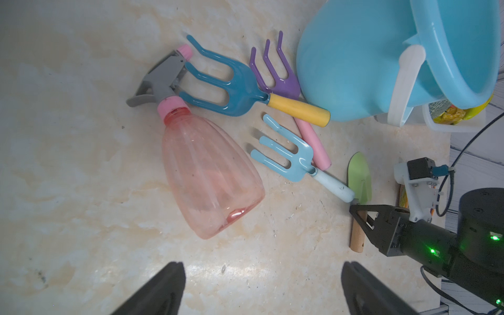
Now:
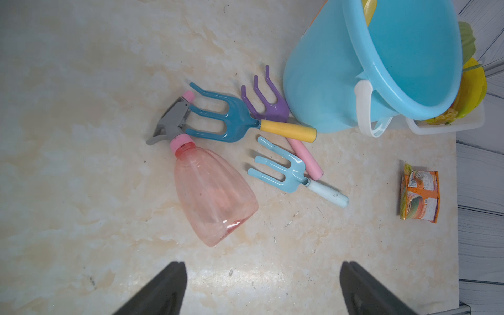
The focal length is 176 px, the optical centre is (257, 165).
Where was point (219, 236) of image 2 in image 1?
[216, 226]
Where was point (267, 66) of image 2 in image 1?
[280, 33]
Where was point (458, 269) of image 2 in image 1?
hidden
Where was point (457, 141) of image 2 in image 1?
[451, 146]
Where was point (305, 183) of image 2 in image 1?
[311, 172]
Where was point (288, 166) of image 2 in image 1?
[295, 152]
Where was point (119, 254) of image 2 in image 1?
[83, 242]
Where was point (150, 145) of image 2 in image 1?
[131, 107]
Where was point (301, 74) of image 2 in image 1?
[323, 43]
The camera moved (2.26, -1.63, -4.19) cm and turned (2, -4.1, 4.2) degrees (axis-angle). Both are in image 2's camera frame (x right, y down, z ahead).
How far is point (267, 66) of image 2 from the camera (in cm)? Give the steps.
Match in image 1: (280, 33)
Lens distortion: small, but non-square pixels can throw off triangulation
Estimated depth ≈ 31.0 cm
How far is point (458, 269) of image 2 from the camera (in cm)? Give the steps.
Match in image 1: hidden, so can't triangulate
Estimated depth ≈ 55.0 cm
